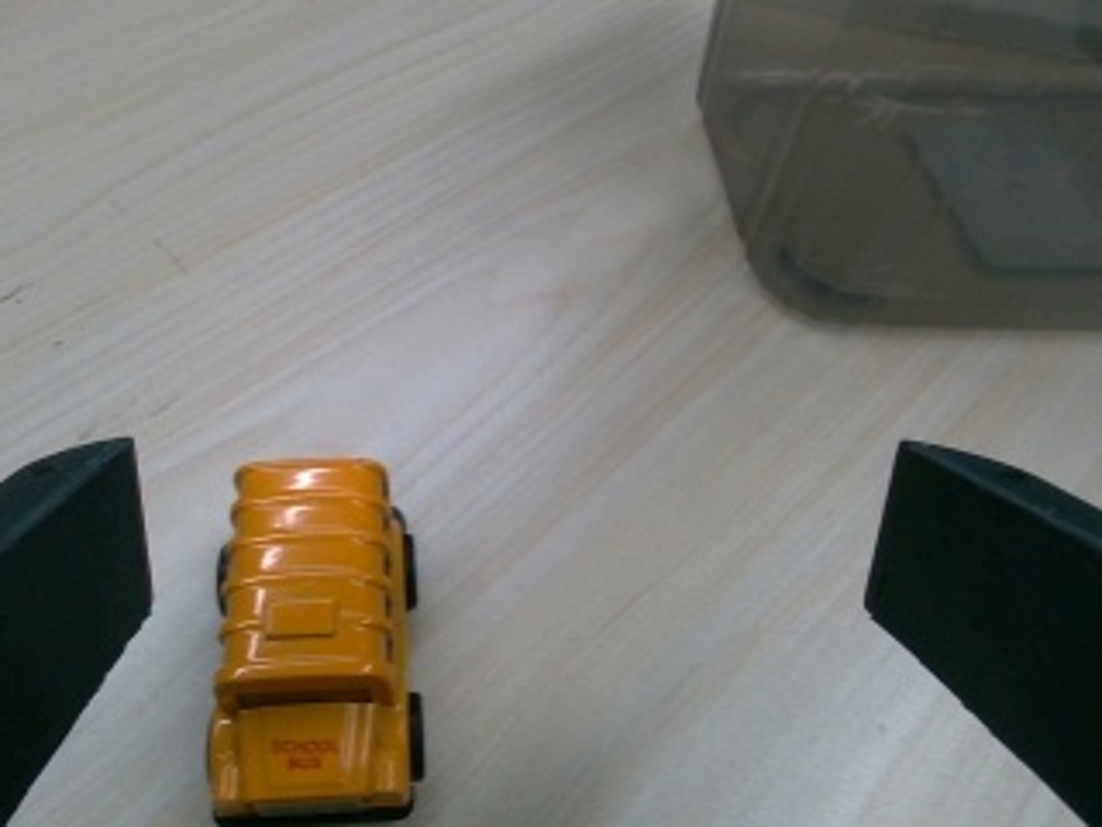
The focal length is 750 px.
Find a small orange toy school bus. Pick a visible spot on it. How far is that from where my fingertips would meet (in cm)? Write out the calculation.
Where the fingertips would meet: pixel (504, 463), depth ≈ 11.4 cm
Small orange toy school bus: pixel (315, 752), depth ≈ 13.0 cm
Ahead = object depth − fingertip depth = 13.0 − 11.4 = 1.6 cm
Right of the fingertips ≈ -3.2 cm
Down from the fingertips ≈ 5.2 cm
Distance = √(ahead² + right² + down²) = √(1.6² + (-3.2)² + 5.2²) = 6.3 cm
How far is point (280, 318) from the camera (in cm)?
21.4
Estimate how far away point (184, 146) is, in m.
0.26
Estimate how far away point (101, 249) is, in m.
0.23
